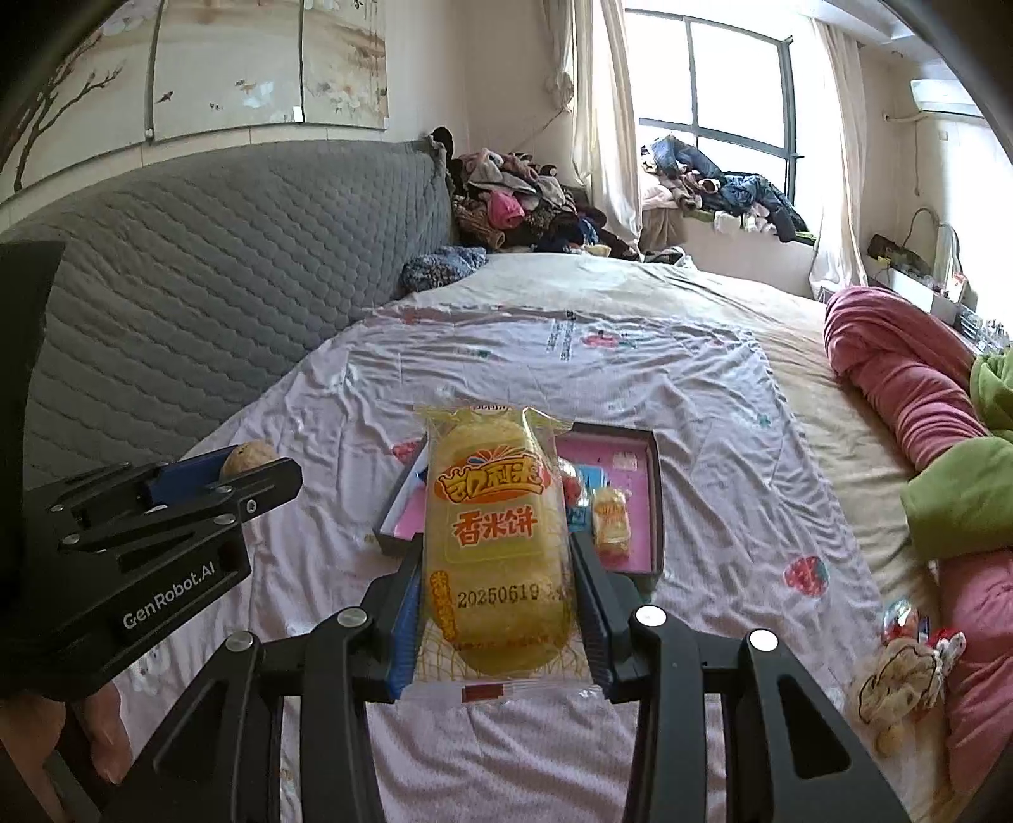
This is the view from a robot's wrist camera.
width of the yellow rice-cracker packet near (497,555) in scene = 4.0 centimeters.
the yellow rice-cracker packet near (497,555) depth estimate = 9.7 centimeters.
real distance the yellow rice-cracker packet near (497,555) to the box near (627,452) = 44.6 centimeters.
